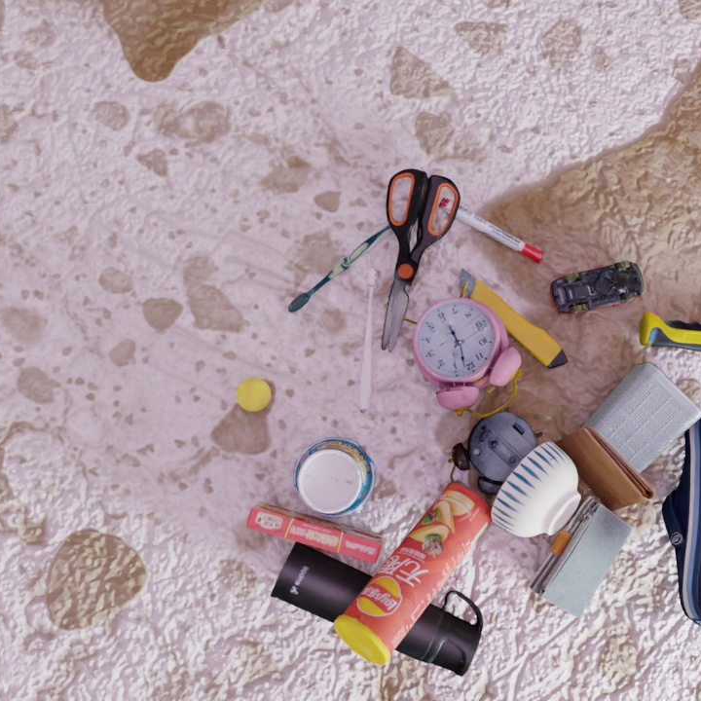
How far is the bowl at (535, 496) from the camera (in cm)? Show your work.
Opposite edges: (569, 457), (509, 533)
Real span across the line of sight: about 11.3 cm
Span in pixels = sqrt((569 - 509)^2 + (533 - 457)^2) = 97 px
Focal length: about 890 px
Depth = focal length * real span / span in pixels = 890 * 11.3 / 97 = 103.7 cm
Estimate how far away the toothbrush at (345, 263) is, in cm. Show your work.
Opposite edges: (288, 311), (387, 226)
Real span across the line of sight: about 16.1 cm
Span in pixels = sqrt((387 - 288)^2 + (311 - 226)^2) = 130 px
Depth = focal length * real span / span in pixels = 890 * 16.1 / 130 = 110.2 cm
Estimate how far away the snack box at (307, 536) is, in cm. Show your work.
Opposite edges: (248, 514), (380, 550)
Real span across the line of sight: about 15.9 cm
Span in pixels = sqrt((380 - 248)^2 + (550 - 514)^2) = 137 px
Depth = focal length * real span / span in pixels = 890 * 15.9 / 137 = 103.3 cm
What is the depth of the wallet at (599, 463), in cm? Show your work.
Opposite edges: (568, 434), (638, 504)
Real span across the line of sight: about 11.7 cm
Span in pixels = sqrt((638 - 568)^2 + (504 - 434)^2) = 99 px
Depth = focal length * real span / span in pixels = 890 * 11.7 / 99 = 105.2 cm
